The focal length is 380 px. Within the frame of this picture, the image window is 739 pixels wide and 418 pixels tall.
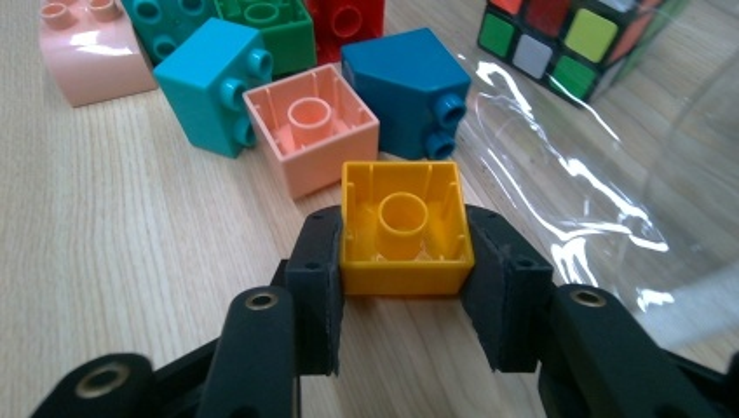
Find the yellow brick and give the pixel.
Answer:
[405,232]

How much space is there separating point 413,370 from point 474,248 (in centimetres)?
4.0

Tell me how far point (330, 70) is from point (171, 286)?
0.081 meters

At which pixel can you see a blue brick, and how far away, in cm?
(408, 91), 11.2 cm

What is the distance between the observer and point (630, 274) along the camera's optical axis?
0.114 m

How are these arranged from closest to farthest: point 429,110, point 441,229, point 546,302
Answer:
point 546,302
point 441,229
point 429,110

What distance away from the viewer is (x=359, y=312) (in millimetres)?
106

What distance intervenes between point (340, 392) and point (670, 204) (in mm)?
124

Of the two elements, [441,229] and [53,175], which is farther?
[53,175]

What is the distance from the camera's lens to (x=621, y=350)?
0.168ft

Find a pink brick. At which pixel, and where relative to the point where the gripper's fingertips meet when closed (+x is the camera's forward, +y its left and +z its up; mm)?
(91,47), offset (27, 112, 66)

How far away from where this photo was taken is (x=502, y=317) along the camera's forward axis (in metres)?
0.069

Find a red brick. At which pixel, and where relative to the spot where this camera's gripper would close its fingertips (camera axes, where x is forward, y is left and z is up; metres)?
(352,26), offset (0.042, 0.015, 0.081)

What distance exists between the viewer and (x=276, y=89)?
119 millimetres

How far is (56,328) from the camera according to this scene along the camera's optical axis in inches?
4.02

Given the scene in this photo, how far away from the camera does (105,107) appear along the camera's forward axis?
147 mm

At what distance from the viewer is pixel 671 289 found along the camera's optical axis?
0.112 meters

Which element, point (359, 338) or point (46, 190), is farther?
point (46, 190)

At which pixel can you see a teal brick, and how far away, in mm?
[210, 87], 110 mm

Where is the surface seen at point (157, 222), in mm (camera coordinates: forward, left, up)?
(120, 67, -4)

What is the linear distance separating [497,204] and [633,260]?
1.73 inches

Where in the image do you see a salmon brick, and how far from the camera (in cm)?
(312, 126), 11.3 cm

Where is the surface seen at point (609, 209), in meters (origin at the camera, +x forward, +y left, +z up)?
(0.127, -0.081, 0.000)
